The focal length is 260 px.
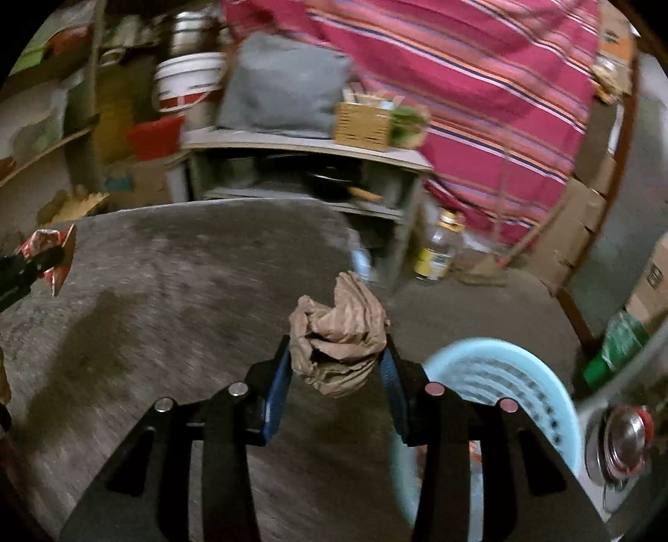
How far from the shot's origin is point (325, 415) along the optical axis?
0.19 m

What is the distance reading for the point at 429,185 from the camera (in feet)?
3.60

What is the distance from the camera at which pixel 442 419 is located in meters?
0.06

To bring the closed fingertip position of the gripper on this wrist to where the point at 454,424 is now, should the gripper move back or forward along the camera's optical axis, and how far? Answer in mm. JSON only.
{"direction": "back", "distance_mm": 72}

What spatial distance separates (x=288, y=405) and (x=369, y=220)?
35.14 inches

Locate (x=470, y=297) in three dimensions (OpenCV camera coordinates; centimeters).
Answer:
(63.2, 10.7, 107.7)

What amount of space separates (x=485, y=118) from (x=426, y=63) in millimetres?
372

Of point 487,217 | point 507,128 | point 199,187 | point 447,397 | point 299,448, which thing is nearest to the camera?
point 447,397

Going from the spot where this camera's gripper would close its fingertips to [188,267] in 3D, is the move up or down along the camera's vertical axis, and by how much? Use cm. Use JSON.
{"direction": "up", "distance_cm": 4.5}

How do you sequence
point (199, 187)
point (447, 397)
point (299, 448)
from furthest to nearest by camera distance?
point (199, 187) > point (299, 448) > point (447, 397)

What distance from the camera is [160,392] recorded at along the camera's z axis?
177 millimetres

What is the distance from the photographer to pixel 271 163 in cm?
88.5

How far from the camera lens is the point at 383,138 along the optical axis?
0.65m

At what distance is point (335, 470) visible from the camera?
152 millimetres

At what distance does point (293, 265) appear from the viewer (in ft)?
1.07

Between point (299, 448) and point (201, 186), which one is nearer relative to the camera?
point (299, 448)

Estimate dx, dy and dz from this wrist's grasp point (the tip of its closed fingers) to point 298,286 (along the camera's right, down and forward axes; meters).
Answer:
(-0.044, -0.022, 0.170)

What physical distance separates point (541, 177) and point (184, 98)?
1679 millimetres

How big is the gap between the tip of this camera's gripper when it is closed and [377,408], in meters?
0.11

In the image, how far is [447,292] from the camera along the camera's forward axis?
1.08 meters

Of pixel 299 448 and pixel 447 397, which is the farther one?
pixel 299 448

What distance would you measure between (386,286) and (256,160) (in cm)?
66.8

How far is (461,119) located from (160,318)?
122.4cm

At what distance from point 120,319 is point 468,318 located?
1.13 m

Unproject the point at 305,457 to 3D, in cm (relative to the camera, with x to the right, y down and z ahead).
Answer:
(-2.2, 14.0, 15.9)

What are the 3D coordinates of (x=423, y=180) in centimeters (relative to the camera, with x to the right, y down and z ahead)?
(25.8, -27.5, 68.8)

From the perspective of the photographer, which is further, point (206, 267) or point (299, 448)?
point (206, 267)
